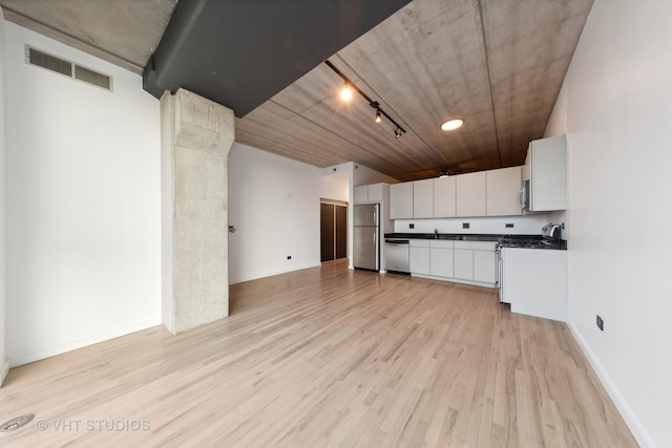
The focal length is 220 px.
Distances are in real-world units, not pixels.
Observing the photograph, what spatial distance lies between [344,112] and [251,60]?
1.61 meters

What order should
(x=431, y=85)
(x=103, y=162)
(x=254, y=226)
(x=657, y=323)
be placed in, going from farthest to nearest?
(x=254, y=226)
(x=431, y=85)
(x=103, y=162)
(x=657, y=323)

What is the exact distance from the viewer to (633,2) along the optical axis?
1.26 metres

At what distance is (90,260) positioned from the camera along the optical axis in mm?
2127

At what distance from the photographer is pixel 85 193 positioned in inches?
82.8

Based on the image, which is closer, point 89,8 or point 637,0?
point 637,0

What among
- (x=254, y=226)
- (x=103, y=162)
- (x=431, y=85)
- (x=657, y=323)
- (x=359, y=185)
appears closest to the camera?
(x=657, y=323)

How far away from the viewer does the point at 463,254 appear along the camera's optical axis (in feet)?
13.8

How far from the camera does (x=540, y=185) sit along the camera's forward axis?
2.62 meters

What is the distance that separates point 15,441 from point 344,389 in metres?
1.80

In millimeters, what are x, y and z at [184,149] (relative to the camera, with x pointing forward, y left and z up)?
(2393, 1653, 812)

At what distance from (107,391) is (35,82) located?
8.65ft

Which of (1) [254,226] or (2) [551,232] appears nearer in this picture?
(2) [551,232]

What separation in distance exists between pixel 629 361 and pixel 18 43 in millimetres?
4987

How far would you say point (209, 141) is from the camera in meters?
2.50

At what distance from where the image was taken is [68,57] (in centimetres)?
204

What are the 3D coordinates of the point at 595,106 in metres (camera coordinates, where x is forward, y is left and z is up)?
(1.73, -2.05, 0.93)

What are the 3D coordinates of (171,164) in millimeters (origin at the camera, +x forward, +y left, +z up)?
(2359, 1765, 643)

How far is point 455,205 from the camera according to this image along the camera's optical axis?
4.69 m

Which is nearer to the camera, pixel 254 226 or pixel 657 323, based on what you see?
pixel 657 323

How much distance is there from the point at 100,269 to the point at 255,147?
3.29 meters

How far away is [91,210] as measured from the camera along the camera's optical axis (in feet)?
7.00

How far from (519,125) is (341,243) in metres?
4.98
